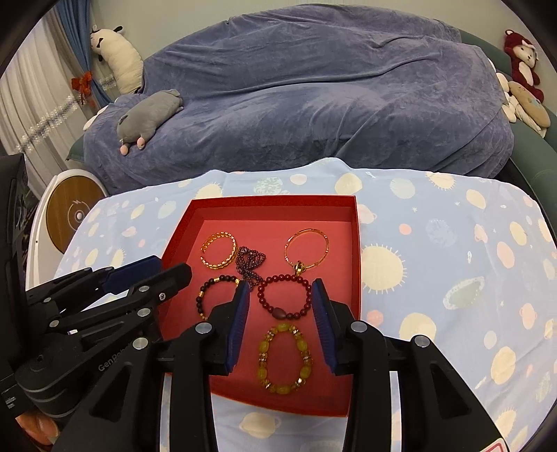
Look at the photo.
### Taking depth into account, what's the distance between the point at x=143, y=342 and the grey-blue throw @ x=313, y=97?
88.2 cm

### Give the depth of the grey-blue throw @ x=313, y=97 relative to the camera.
71.1 cm

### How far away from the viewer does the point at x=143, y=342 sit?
6.4 cm

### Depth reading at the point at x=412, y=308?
20.2 cm

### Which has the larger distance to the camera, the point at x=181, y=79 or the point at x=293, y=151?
the point at x=181, y=79

